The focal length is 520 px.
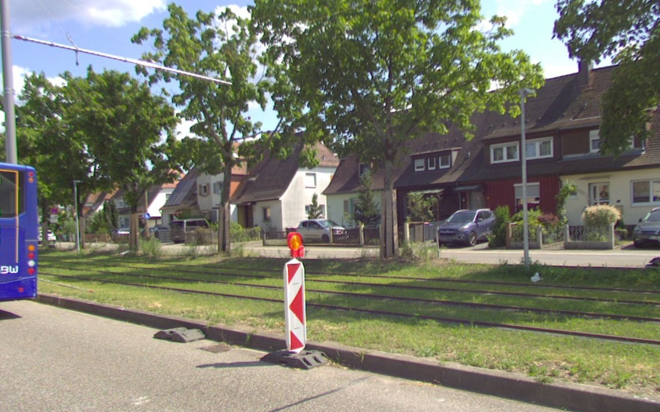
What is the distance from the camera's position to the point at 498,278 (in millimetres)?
13021

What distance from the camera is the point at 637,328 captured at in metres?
6.91

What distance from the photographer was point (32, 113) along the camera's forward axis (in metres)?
40.3

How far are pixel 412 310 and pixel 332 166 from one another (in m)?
38.2

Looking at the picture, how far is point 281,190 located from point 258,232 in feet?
13.2

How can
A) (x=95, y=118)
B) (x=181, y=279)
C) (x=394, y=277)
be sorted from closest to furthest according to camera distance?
(x=394, y=277)
(x=181, y=279)
(x=95, y=118)

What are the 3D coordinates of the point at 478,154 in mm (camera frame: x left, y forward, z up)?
(-9137, 32081, 3063)

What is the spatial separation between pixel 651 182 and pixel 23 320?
25670 mm

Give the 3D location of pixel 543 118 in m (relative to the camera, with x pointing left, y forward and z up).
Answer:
(-12.48, 30.42, 4.96)

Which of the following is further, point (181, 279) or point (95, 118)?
point (95, 118)

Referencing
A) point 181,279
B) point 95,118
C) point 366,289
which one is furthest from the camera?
point 95,118

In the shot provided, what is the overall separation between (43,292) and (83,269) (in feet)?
49.6

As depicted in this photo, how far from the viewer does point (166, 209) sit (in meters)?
59.5

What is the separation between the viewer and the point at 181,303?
10712mm

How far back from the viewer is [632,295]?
31.8 feet

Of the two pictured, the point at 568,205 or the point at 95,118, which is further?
the point at 95,118

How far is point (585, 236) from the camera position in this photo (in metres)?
22.5

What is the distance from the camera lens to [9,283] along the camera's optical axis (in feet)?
30.1

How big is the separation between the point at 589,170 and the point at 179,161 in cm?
2122

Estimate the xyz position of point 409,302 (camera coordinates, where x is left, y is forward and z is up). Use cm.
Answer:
(-155, 1004, -182)

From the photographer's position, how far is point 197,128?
25612 mm

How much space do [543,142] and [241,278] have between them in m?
19.8

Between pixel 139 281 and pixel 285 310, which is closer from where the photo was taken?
pixel 285 310
